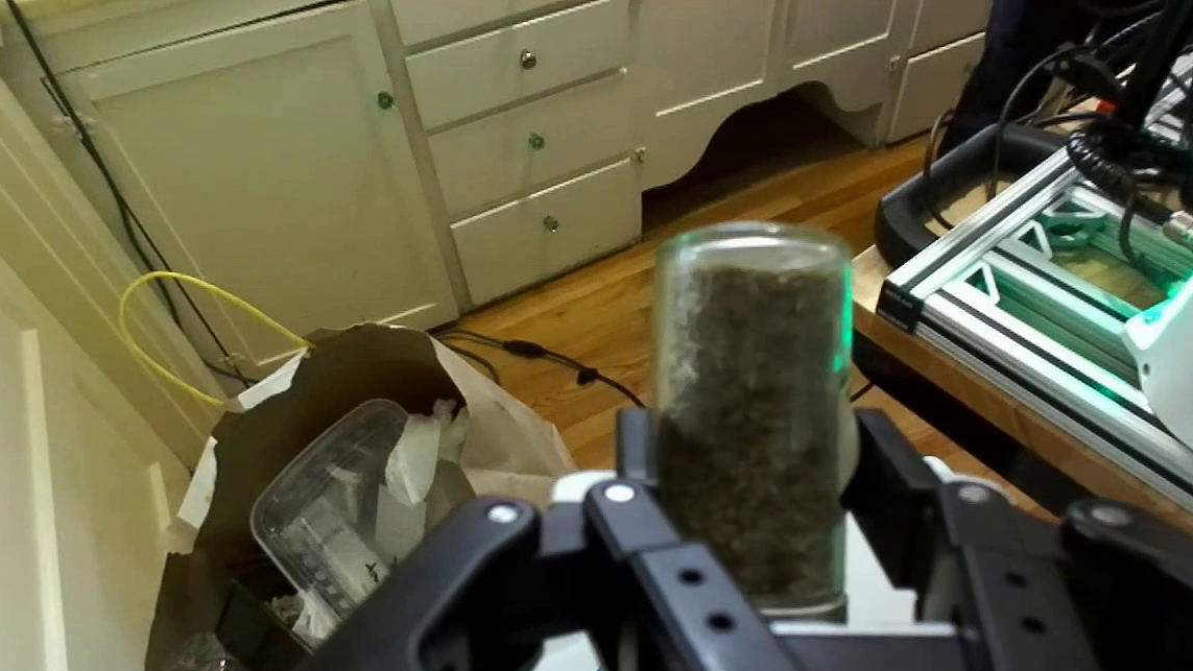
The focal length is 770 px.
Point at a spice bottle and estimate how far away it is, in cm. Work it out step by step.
Position in the image: (755, 421)
Edges: (655, 423), (852, 420)
Span in pixels = √((852 − 655)² + (423 − 420)²) = 197 px
True span ≈ 4.0 cm
Distance from the camera = focal length × true span / span in pixels = 770 × 4.0 / 197 = 15.6 cm
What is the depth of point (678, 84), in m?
1.691
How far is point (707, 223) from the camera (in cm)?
200.7
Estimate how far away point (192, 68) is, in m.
1.232
